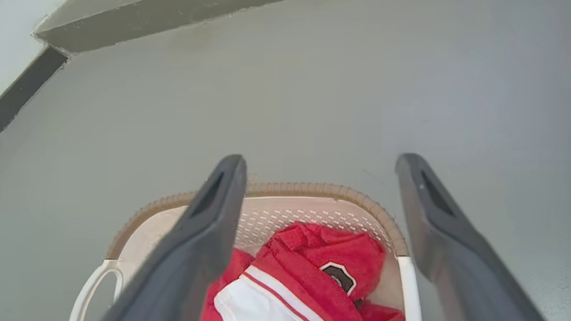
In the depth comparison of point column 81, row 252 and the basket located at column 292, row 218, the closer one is the basket located at column 292, row 218.
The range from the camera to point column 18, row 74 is 31.2in.
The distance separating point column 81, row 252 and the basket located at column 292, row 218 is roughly 15.3in.
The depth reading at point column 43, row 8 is 28.8in.
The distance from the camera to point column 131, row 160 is 24.9in.
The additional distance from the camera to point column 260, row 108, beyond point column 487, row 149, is 6.2in.
